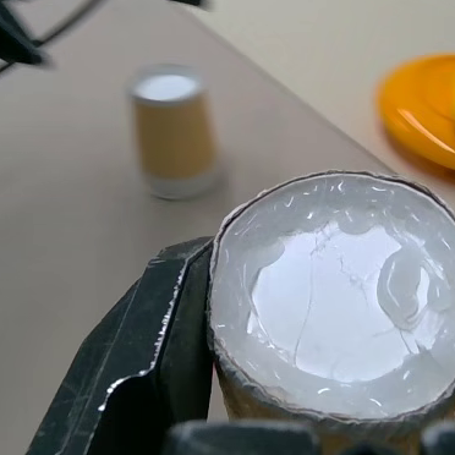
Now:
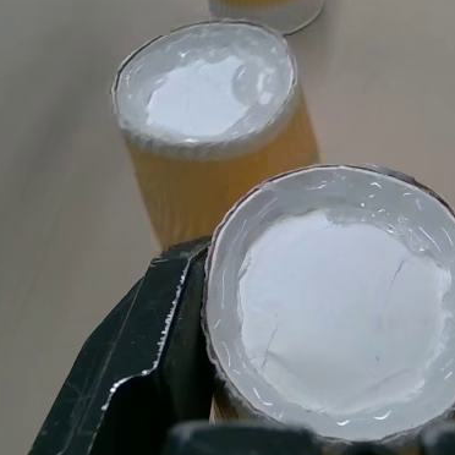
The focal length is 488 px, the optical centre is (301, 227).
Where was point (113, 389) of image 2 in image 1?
on the gripper
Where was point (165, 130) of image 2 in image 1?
hidden
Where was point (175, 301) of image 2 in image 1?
on the gripper
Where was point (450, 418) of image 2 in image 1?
on the gripper
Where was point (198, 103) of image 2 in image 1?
hidden
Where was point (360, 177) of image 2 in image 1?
moved
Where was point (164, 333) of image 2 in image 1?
on the gripper
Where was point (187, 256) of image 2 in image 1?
on the gripper
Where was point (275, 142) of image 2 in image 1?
hidden
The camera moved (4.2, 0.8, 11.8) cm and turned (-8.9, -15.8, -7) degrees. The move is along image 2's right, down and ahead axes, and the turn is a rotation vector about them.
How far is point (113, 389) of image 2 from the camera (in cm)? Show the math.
Same point in image 1: it moves with the camera, so can't triangulate
Estimated depth ≈ 5.7 cm
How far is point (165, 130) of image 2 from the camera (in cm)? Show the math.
Same point in image 1: hidden, so can't triangulate
Estimated depth ≈ 12.1 cm
